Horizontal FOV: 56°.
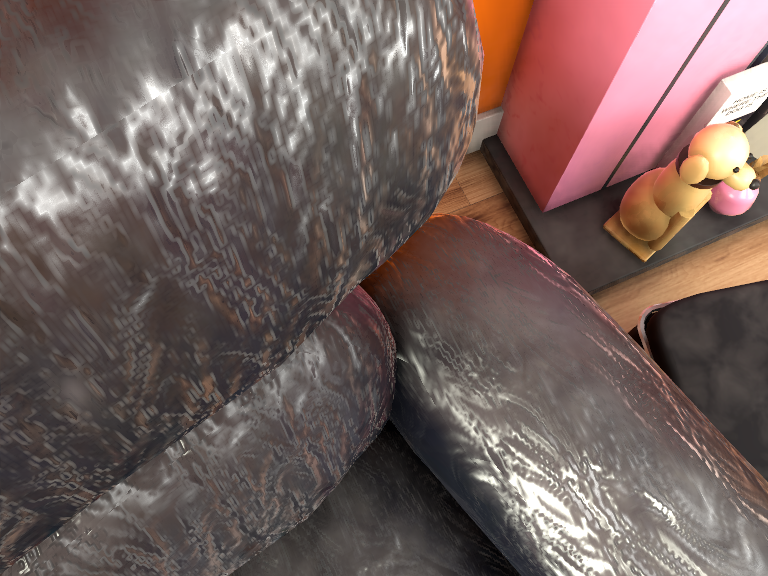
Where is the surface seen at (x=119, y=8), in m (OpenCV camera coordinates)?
(-0.092, -0.097, 0.253)

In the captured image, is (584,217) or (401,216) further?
(584,217)

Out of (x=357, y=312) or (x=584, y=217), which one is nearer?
(x=357, y=312)

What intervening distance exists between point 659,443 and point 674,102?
0.736 metres

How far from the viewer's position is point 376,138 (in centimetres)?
34.6

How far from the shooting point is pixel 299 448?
53.9 cm

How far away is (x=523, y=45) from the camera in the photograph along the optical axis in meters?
1.171

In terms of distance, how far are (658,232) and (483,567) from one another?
0.752 m

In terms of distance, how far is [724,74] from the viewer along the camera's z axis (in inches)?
44.22

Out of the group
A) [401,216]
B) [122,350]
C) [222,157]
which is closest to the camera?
[222,157]

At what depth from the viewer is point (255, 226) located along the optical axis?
32.4 cm

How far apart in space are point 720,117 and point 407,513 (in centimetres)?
85.5

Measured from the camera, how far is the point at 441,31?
0.338 metres

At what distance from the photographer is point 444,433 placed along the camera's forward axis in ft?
2.001

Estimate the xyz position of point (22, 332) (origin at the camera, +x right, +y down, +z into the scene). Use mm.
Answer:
(-137, 17, 277)

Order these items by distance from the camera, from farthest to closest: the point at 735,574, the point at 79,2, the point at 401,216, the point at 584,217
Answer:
the point at 584,217, the point at 735,574, the point at 401,216, the point at 79,2

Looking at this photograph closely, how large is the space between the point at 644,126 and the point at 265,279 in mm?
981

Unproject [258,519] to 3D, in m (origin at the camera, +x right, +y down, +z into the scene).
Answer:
(-0.098, 0.181, 0.568)

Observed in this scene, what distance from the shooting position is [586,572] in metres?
0.568

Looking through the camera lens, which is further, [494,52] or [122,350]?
[494,52]

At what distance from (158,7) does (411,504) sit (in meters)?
0.572

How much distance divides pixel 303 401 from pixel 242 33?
0.953 ft

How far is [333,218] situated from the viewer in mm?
359
